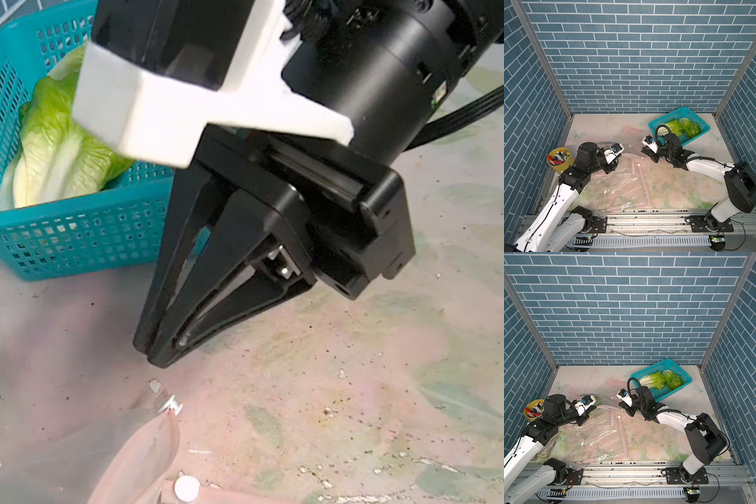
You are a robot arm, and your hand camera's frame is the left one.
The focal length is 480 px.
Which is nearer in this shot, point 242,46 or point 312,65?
point 242,46

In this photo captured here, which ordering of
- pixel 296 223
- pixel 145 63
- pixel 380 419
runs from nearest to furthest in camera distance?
pixel 145 63 < pixel 296 223 < pixel 380 419

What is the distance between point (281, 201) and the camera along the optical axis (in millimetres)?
190

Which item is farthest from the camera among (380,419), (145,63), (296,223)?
(380,419)

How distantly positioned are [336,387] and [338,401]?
0.011 metres

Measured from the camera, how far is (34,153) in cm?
41.9

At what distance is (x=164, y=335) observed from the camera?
0.207 meters

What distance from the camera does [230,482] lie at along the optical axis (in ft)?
1.048

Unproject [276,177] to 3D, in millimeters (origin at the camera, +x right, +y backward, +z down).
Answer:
(6, -193, -24)

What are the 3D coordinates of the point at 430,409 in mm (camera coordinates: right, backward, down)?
(114, -364, 102)

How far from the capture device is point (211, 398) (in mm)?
360

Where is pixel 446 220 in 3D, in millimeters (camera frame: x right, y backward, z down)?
(147, -477, -18)

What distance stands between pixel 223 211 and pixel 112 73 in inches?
2.82

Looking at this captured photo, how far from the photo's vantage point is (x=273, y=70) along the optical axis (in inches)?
6.31

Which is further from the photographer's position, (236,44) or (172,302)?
(172,302)

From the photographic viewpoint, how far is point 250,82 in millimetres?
155

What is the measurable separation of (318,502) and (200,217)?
0.206m

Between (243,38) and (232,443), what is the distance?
261 mm

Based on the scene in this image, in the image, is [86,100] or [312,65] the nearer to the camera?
[86,100]

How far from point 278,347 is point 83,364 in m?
0.159

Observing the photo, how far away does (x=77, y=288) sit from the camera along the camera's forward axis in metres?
0.432

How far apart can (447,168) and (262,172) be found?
1.183 feet

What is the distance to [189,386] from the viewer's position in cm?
36.6
